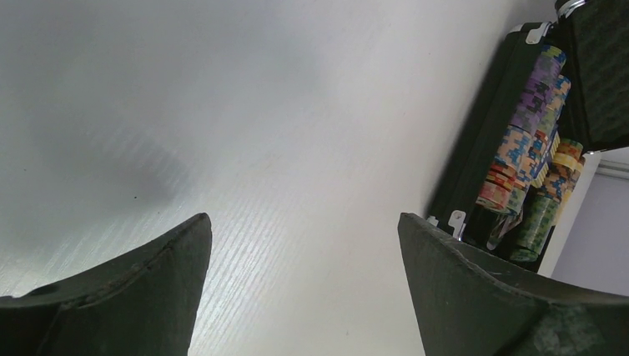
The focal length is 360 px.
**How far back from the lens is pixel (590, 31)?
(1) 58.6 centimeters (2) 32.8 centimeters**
(2) 32.8 centimeters

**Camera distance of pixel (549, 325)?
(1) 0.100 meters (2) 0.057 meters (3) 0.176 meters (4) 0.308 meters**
(2) 0.057 meters

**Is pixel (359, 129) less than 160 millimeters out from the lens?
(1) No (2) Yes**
(1) No

